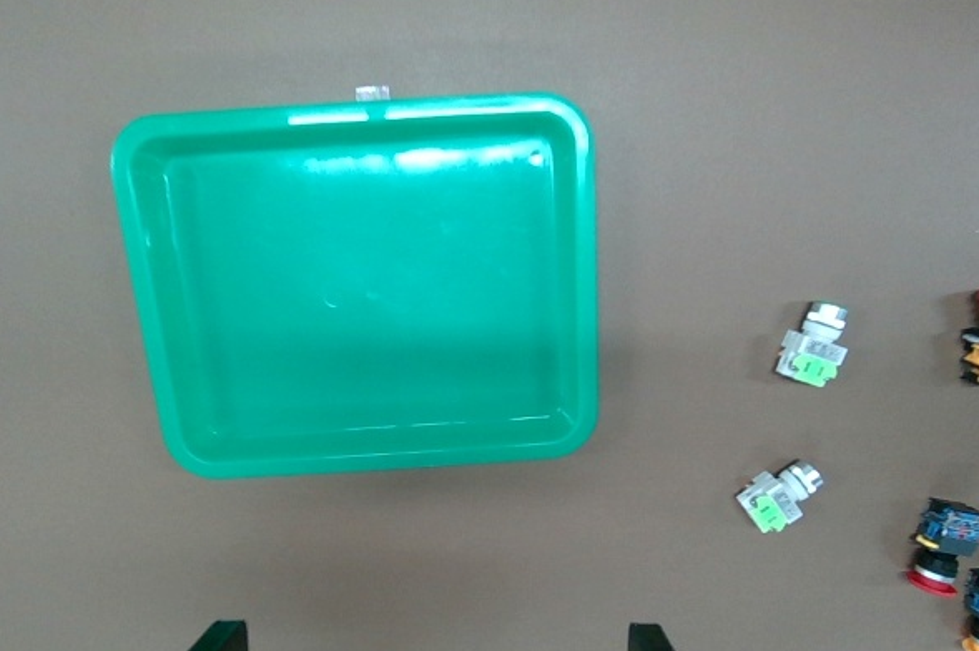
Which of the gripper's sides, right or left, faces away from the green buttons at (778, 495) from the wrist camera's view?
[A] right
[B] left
B
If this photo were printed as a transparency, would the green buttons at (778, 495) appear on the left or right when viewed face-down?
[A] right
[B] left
B
